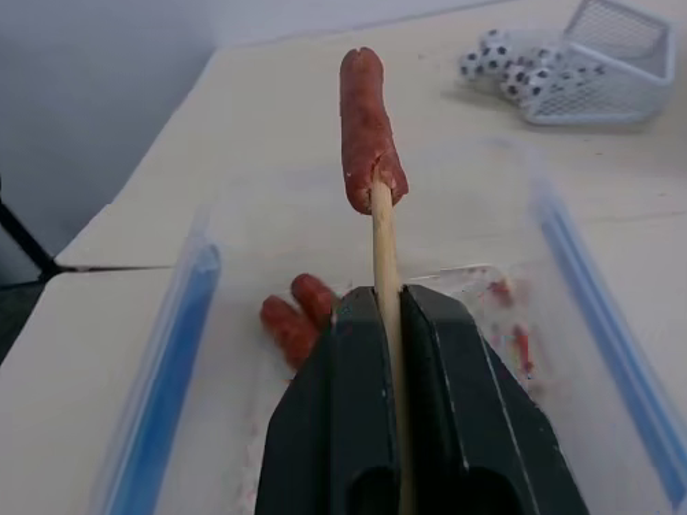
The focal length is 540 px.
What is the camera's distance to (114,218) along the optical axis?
0.37 m

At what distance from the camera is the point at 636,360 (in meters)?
0.17

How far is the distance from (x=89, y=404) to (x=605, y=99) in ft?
1.09

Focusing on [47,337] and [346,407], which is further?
[47,337]

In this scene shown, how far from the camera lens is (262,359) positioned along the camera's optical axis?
24.2 centimetres

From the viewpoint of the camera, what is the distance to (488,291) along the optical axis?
24.0cm

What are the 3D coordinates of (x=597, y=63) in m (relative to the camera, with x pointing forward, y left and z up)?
(0.340, -0.159, 0.122)

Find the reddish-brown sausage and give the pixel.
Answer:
[365,130]

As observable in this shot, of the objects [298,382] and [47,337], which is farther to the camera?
[47,337]

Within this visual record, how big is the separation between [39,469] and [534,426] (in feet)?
0.69

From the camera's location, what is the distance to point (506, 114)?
364 mm

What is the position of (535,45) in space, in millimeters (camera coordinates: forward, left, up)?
(361, -127, 142)

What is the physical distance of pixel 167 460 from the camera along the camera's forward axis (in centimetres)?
20.9

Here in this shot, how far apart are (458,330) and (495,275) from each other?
0.18 m

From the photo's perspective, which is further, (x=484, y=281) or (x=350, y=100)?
(x=484, y=281)

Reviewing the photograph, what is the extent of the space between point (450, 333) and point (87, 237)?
33.4cm

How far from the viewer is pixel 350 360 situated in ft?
0.23

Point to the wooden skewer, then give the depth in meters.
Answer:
(383, 249), 0.103 meters

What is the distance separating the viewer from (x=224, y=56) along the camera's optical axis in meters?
0.63
